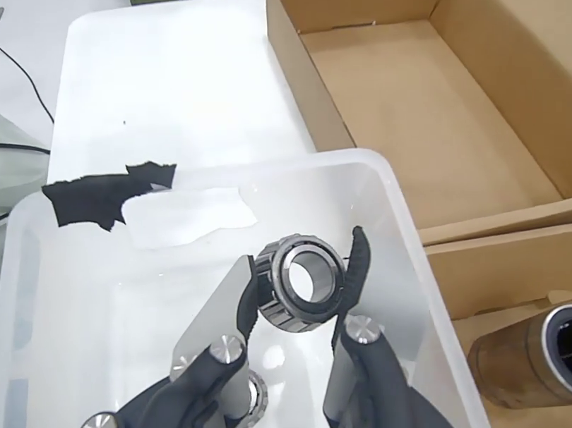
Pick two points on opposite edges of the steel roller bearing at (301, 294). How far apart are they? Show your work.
Actual span ≈ 3.4 cm
Endpoints: (296, 235), (305, 330)
Span in pixels = √((305 - 296)² + (330 - 235)²) = 95 px
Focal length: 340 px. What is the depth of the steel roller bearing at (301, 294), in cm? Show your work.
Distance = focal length × actual span / span in pixels = 340 × 3.4 / 95 = 12.2 cm
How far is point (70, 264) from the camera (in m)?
0.210
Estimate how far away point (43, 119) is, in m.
1.063
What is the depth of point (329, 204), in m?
0.214
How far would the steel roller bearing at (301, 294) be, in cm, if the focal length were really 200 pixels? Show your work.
Distance = focal length × actual span / span in pixels = 200 × 3.4 / 95 = 7.2 cm
